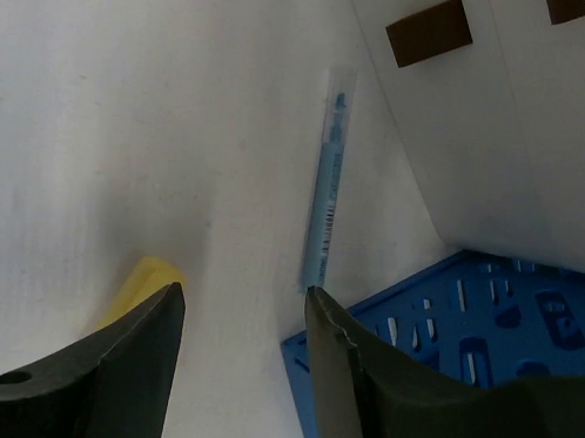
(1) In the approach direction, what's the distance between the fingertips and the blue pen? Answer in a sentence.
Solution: Looking down the gripper's axis, the fingertips are behind the blue pen by 13.8 cm.
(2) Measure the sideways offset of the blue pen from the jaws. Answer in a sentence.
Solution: Laterally, the blue pen lies away from the gripper tips by 4.7 cm to the right.
